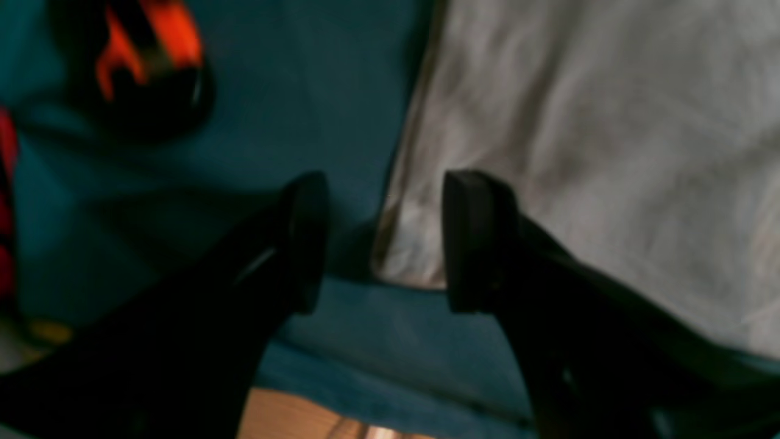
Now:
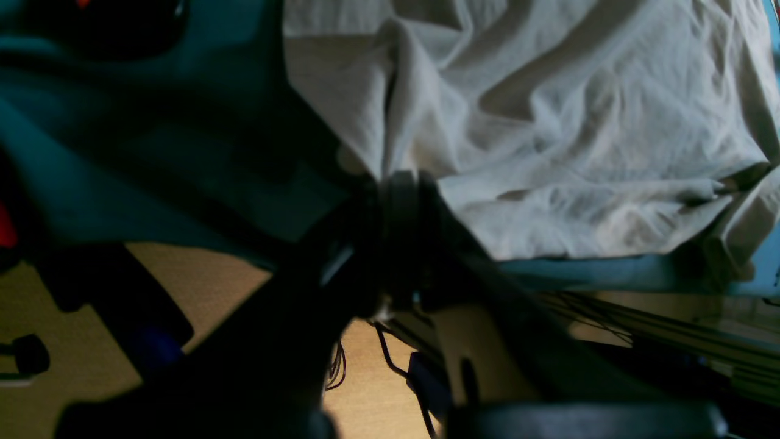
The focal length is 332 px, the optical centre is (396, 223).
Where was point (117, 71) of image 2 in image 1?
[142, 150]
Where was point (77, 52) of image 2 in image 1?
[113, 133]
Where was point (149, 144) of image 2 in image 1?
[158, 217]
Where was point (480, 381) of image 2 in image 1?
on the gripper
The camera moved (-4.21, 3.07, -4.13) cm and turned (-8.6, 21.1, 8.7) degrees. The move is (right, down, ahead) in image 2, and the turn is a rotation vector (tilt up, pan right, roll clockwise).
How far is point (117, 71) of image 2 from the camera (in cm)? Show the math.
In image 1: (142, 150)
Lens distortion: small
Corrected for the turn = (142, 150) rotated by (8.6, -21.1, -8.7) degrees = (-194, 116)
Disparity in x = -194 - 117 = -311 px
Pixels from centre = -194 - 396 = -590 px
Depth = (focal length * move right - pixels from centre * move ahead) / disparity = (332 * (-4.21) - (-590) * (-4.13)) / (-311) = (-1397.72 - 2436.7) / (-311) = -3834.42 / (-311) = 12.3 cm
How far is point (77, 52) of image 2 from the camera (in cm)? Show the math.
In image 1: (113, 133)
Lens distortion: small
Corrected for the turn = (113, 133) rotated by (8.6, -21.1, -8.7) degrees = (-283, 89)
Disparity in x = -283 - 77 = -360 px
Pixels from centre = -283 - 396 = -679 px
Depth = (focal length * move right - pixels from centre * move ahead) / disparity = (332 * (-4.21) - (-679) * (-4.13)) / (-360) = (-1397.72 - 2804.27) / (-360) = -4201.99 / (-360) = 11.7 cm
